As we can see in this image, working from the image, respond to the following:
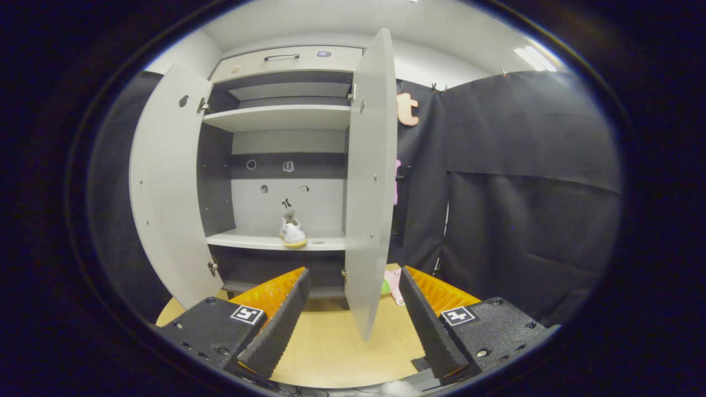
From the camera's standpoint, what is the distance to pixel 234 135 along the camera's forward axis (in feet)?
2.05

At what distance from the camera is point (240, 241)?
47.6 cm

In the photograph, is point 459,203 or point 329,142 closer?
point 329,142

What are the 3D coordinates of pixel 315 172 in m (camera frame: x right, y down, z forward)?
(-0.154, -0.126, 0.725)

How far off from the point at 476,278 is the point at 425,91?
1.49 meters

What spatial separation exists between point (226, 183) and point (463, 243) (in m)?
1.36

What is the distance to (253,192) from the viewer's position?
68.9 cm

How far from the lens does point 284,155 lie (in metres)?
0.69

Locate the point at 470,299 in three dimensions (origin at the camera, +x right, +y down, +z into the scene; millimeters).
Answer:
(74, 71, 77)

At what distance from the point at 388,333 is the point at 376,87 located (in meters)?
0.75

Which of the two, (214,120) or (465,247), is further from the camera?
(465,247)

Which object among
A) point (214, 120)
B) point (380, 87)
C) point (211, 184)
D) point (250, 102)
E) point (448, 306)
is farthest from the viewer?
point (250, 102)

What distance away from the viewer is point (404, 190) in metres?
1.10

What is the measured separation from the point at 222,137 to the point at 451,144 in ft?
4.23

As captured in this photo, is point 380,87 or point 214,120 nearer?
point 380,87

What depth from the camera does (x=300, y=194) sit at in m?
0.73

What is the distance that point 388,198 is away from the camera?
0.23m

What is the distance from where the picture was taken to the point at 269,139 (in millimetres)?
667

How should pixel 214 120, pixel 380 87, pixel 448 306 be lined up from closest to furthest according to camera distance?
pixel 448 306
pixel 380 87
pixel 214 120

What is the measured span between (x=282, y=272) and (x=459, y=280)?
1.09 m

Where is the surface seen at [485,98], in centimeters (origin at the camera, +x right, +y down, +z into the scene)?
(77.2, -66.8, 66.4)

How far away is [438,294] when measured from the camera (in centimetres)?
9.4

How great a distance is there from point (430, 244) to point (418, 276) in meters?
1.23
